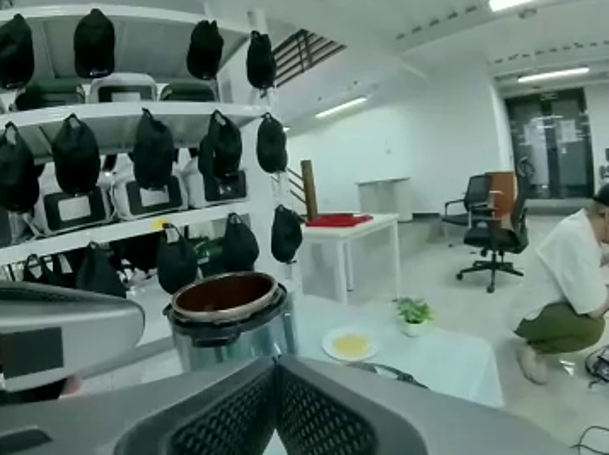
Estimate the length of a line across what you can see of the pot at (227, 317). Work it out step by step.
Real size ≈ 22.6 cm
Opposite edges: (170, 328), (291, 308)
Size in pixels = sqrt((291 - 170)^2 + (328 - 308)^2) = 123 px
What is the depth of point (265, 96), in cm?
115.4
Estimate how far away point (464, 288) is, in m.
2.03
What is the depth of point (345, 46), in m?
3.33
